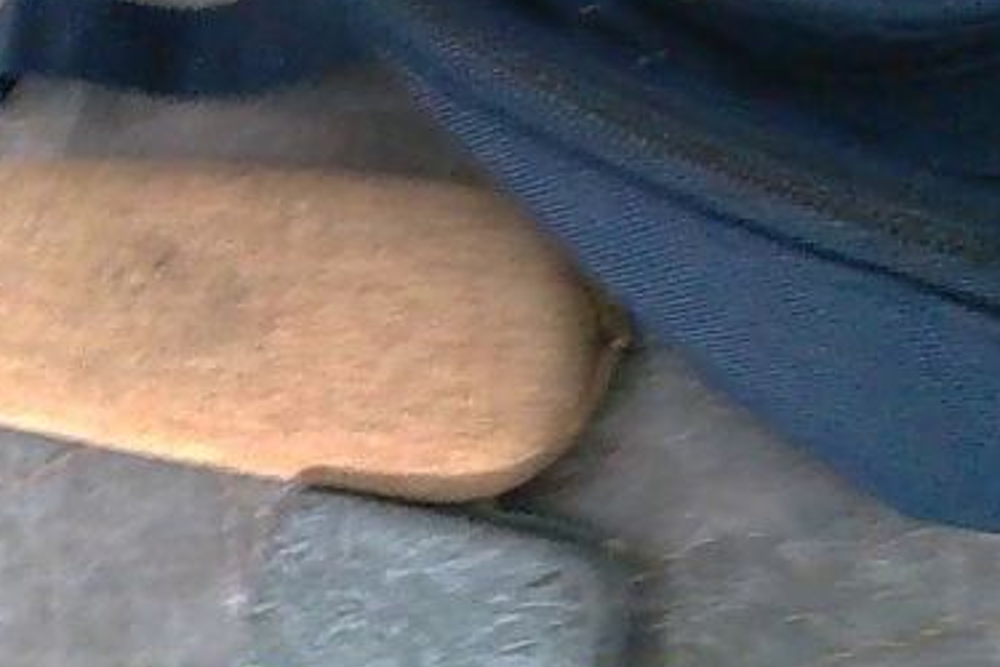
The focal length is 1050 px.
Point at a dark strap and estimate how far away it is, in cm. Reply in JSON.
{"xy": [276, 38], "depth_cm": 24.9}
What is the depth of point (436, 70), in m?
0.153
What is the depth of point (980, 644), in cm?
17.6
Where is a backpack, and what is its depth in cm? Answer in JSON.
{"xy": [873, 33], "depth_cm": 13.4}
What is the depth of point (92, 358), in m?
0.210
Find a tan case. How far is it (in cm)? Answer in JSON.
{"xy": [353, 332], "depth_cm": 18.8}
